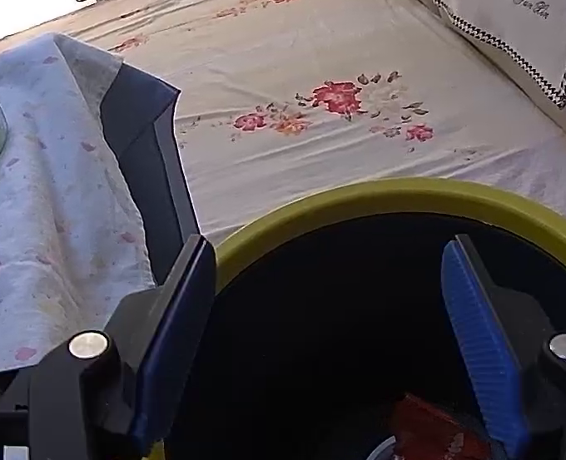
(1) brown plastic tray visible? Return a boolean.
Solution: false
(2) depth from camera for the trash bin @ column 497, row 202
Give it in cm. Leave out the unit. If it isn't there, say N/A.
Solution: 24.2
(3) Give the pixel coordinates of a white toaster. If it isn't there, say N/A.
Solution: N/A
